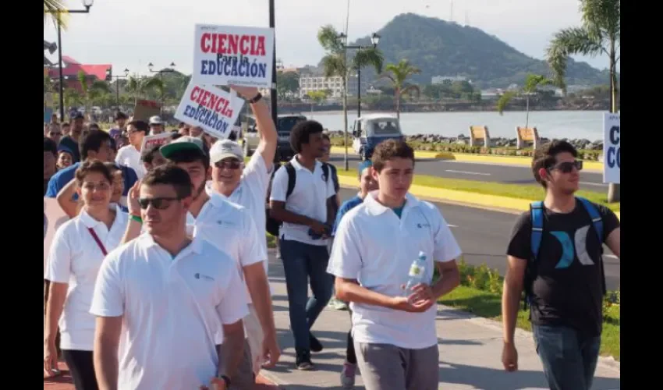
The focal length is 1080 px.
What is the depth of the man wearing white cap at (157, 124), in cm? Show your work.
Edge pixels: (156, 115), (156, 134)
True span: about 29.6 cm
Span in pixels = 134 - 115 = 19 px
Depth = focal length * true span / span in pixels = 1080 * 29.6 / 19 = 1682.5 cm
